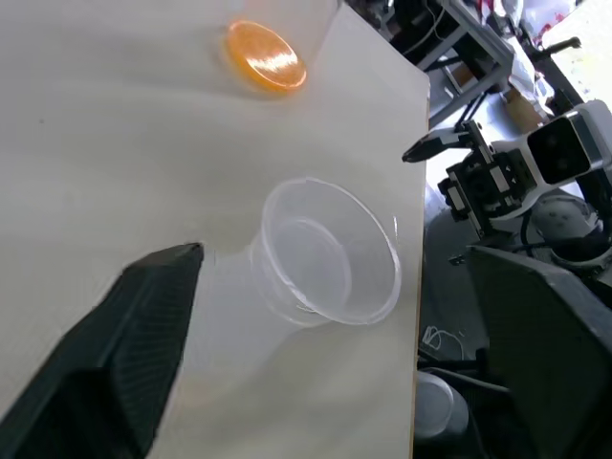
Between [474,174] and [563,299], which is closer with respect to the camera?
[563,299]

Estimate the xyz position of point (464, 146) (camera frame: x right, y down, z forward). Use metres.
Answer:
(0.126, -0.065, 0.292)

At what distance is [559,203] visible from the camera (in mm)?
368

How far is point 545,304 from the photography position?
0.229 feet

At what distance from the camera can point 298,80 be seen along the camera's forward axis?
0.438 metres

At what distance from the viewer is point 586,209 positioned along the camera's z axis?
1.168 feet

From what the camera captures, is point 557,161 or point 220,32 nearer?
point 557,161

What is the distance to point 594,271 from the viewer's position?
1.219 ft

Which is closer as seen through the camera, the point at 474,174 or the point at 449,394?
the point at 474,174

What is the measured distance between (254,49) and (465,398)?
0.483 metres

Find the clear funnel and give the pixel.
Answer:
(329, 251)

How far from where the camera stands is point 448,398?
17.54 inches

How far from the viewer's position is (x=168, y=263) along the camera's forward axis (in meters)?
0.079

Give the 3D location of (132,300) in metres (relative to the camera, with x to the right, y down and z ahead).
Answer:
(-0.030, 0.012, 0.065)

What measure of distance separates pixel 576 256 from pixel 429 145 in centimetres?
23.4

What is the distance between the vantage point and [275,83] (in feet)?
1.332

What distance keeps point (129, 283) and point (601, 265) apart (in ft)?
1.460

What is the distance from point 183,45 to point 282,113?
0.383ft
